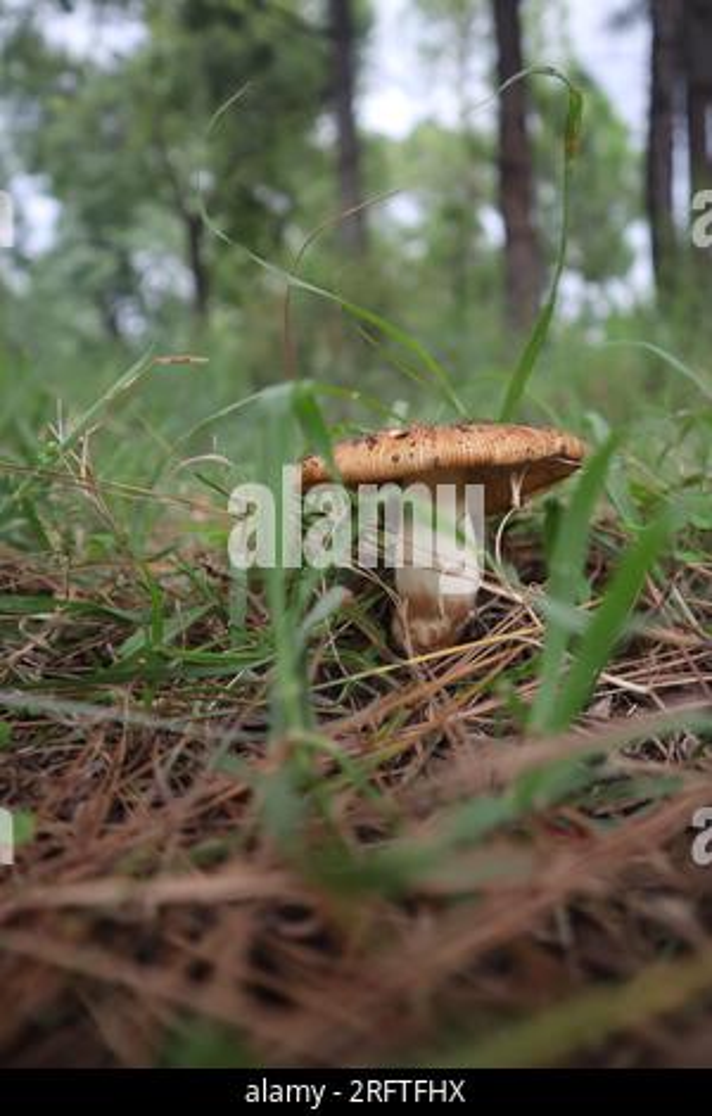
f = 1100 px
**Question:** dist the brown mushroom cap at (456, 457) to the mushroom stem at (437, 571) (mm)? Number only.
**Answer:** 50

**Question:** Distance of pixel (96, 865) from the lens (mm)? Number only.
**Answer:** 279

**Question:** What's the depth to the brown mushroom cap (mm)? Number only.
**Answer:** 366

**Question:** From the camera, how far is the mushroom stem (mm)? Number only.
**Answer:** 397

